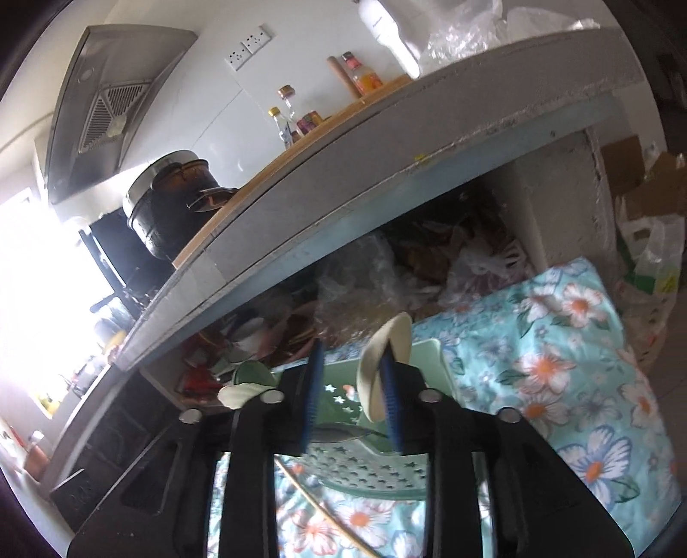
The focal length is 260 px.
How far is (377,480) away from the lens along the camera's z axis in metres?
0.173

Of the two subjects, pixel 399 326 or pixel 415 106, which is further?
pixel 415 106

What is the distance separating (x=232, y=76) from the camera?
622mm

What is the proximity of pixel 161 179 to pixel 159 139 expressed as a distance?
65.2 cm

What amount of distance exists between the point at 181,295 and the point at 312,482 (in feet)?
1.128

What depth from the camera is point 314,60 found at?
0.568 metres

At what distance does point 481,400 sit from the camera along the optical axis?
0.223 metres

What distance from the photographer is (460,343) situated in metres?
0.304

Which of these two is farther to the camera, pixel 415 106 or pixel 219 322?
pixel 219 322

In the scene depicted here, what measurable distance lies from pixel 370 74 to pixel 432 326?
632mm

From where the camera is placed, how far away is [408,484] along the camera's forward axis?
166 millimetres

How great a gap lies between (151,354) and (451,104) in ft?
2.834

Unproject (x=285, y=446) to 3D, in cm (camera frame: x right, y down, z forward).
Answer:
(-2.0, 4.9, 6.7)

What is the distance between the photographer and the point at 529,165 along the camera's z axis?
219mm

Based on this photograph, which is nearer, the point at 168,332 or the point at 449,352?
the point at 449,352

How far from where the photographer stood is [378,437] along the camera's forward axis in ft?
0.470

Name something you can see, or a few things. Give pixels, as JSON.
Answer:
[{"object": "white spoon", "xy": [371, 368]}]

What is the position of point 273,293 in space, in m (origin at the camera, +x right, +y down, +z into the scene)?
(-0.274, 0.041, 0.896)
